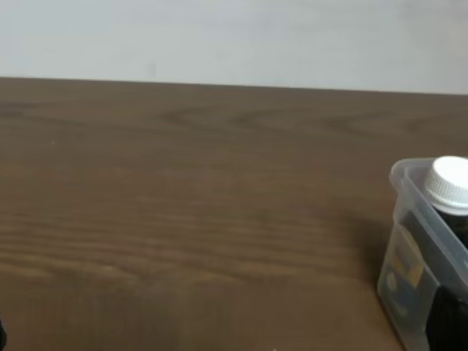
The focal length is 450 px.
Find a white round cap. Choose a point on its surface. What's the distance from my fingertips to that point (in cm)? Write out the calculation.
Where the fingertips would meet: pixel (201, 311), depth ≈ 9.5 cm
White round cap: pixel (456, 185), depth ≈ 24.0 cm
Ahead = object depth - fingertip depth = 24.0 - 9.5 = 14.5 cm
Right of the fingertips ≈ 13.4 cm
Down from the fingertips ≈ -1.5 cm
Straight-line distance = sqrt(ahead^2 + right^2 + down^2) = sqrt(14.5^2 + 13.4^2 + (-1.5)^2) = 19.8 cm
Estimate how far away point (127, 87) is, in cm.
60.1
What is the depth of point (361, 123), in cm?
54.3
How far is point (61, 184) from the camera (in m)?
0.412
